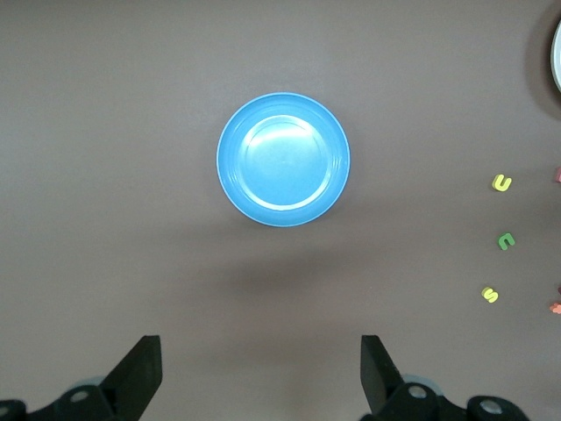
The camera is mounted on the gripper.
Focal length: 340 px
the blue plate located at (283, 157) distance from lens (centimetres): 52.0
the blue plate offset left or right of the gripper (centimetres; use signs: + is right): +1.0
wrist frame vert delta from the gripper's centerline to the blue plate (centimetres; use signs: + is down): -11.7
